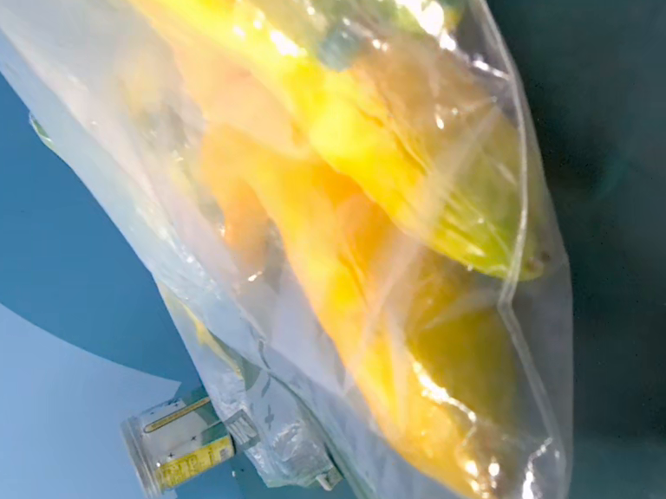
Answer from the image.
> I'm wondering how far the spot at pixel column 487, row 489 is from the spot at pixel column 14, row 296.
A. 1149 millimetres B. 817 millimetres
B
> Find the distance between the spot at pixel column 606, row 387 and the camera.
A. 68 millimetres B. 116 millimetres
B
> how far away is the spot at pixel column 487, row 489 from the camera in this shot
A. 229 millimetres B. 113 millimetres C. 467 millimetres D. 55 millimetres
B
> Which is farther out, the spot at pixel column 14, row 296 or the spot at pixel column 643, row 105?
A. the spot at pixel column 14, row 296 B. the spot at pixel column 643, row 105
A
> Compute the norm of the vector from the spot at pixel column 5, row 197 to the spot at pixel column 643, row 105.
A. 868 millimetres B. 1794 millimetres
A
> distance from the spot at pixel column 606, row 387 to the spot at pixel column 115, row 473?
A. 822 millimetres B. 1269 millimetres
A
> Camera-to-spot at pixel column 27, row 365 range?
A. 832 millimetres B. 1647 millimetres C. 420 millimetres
A
